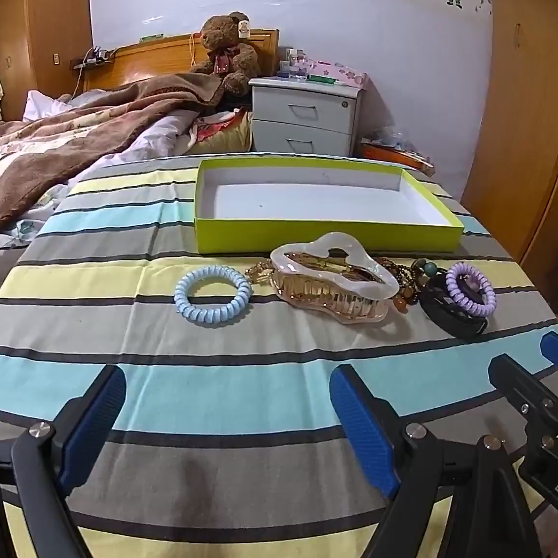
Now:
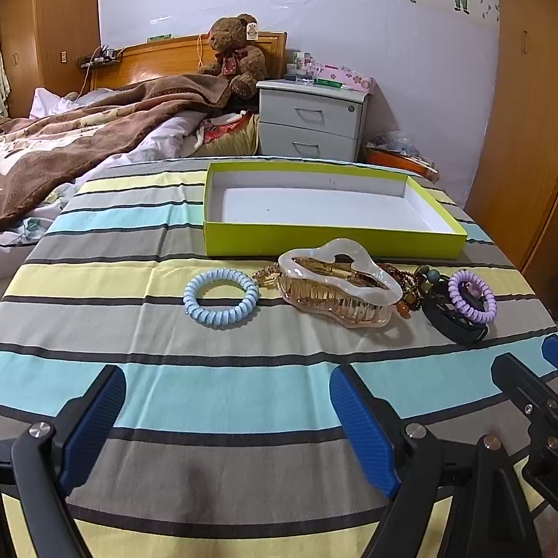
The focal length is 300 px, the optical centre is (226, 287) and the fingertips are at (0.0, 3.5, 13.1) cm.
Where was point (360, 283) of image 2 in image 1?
[356, 277]
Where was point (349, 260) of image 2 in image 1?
[343, 254]
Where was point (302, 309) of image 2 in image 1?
[296, 305]
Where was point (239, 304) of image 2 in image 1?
[231, 302]
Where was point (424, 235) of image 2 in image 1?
[420, 228]
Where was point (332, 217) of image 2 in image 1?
[325, 211]
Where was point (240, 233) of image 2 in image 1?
[232, 230]
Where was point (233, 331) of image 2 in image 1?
[226, 329]
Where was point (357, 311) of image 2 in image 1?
[352, 306]
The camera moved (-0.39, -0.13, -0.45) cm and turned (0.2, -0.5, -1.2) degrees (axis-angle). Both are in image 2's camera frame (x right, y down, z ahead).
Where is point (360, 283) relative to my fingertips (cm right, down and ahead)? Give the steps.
In image 1: (356, 277)
Lens distortion: small
Corrected for the turn = (356, 277) rotated by (-0.2, 0.5, 1.2) degrees = (359, 281)
Parallax in y = 281 - 283 = -2 px, too small to triangulate
Depth ~ 19.2 cm
Right of the camera ~ 9.3 cm
Down from the camera ~ -0.3 cm
Offset = (right, down, depth) - fingertips = (9.3, -0.3, 19.2) - (0.0, 3.5, 13.1) = (9.3, -3.8, 6.1) cm
Between the fingers? no
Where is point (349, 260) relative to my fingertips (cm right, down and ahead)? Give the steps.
In image 1: (343, 254)
Lens distortion: small
Corrected for the turn = (343, 254) rotated by (-0.2, 0.5, 1.2) degrees = (347, 257)
Parallax in y = 257 - 260 = -3 px, too small to triangulate
Depth ~ 20.6 cm
Right of the camera ~ 9.0 cm
Down from the camera ~ -2.0 cm
Offset = (right, down, depth) - fingertips = (9.0, -2.0, 20.6) - (0.0, 3.5, 13.1) = (9.0, -5.5, 7.5) cm
Between the fingers? no
